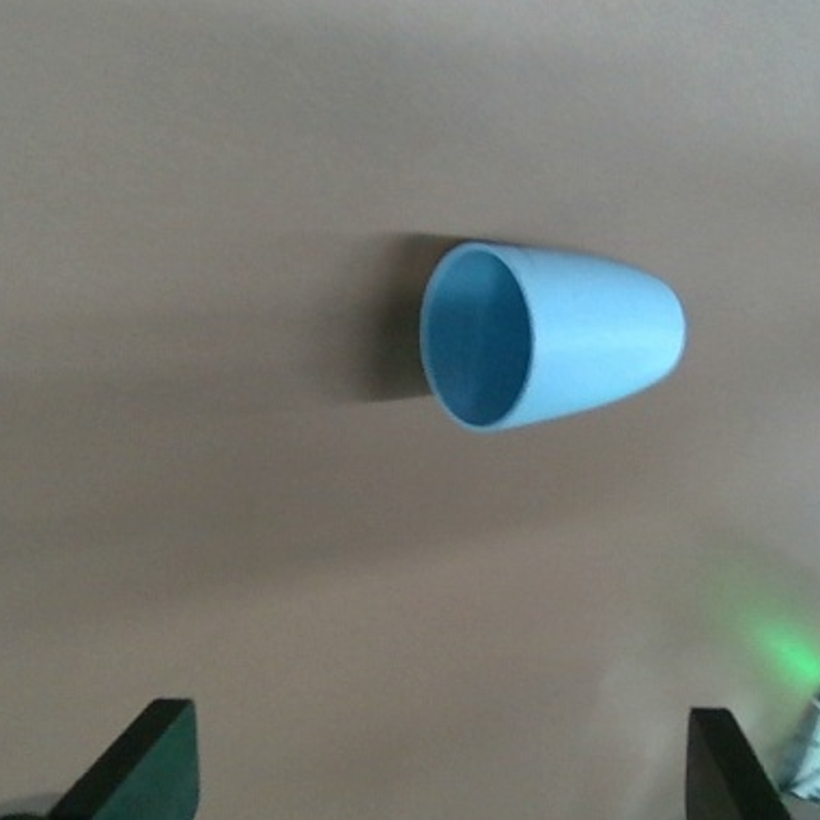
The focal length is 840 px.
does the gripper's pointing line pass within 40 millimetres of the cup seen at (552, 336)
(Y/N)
N
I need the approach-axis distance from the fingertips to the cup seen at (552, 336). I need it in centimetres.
around 16.9 centimetres
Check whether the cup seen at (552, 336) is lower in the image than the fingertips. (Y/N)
N
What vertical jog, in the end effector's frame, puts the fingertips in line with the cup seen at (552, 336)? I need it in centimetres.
up: 8.7 centimetres
